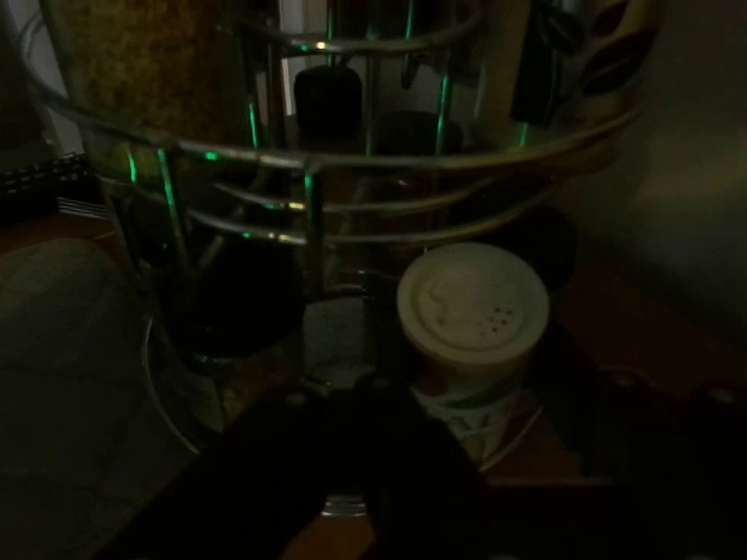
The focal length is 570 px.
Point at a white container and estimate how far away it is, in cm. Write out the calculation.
Pixel: (473, 294)
Edge pixels: (401, 322), (524, 368)
Size in the image = sqrt((524 - 401)^2 + (368 - 322)^2) = 131 px
Physical size ≈ 3.3 cm
Depth = focal length * physical size / size in the image = 570 * 3.3 / 131 = 14.4 cm
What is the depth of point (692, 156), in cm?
30.9
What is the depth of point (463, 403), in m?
0.154
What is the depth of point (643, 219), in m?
0.345
